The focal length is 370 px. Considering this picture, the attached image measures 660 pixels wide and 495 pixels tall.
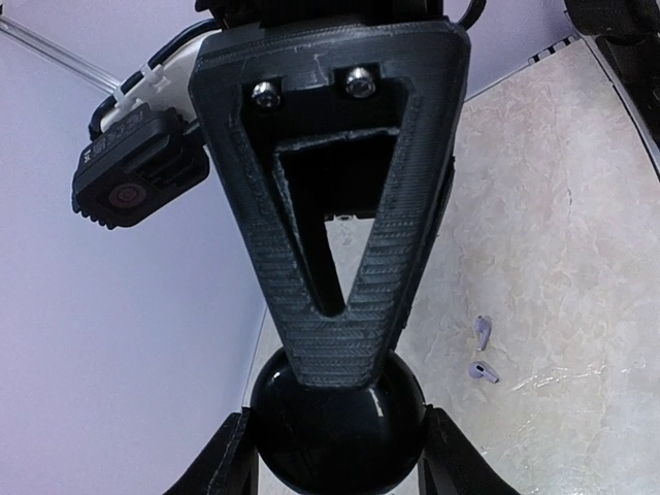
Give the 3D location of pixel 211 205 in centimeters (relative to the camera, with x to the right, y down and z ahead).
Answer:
(-26.6, -9.4, 78.1)

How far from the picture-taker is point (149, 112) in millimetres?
108

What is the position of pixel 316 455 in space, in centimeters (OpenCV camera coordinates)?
(-0.4, 5.2, 8.1)

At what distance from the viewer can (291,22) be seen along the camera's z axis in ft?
0.24

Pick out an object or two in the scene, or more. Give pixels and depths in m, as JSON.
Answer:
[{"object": "glossy black round disc", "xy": [335, 428], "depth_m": 0.080}]

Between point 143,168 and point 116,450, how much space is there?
638mm

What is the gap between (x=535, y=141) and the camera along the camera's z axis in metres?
0.38

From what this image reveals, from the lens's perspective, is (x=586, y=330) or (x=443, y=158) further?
(x=586, y=330)

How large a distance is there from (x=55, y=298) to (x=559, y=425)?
0.74m

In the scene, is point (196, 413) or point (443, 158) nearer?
point (443, 158)

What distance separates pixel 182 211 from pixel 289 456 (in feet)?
2.39

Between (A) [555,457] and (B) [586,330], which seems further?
(B) [586,330]

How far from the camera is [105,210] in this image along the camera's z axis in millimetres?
122

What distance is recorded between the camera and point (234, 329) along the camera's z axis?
0.73 metres

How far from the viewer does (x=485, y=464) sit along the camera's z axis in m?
0.06

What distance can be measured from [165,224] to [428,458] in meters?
0.74

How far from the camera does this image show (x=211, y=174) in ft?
2.63

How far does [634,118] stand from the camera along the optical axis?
27.2cm
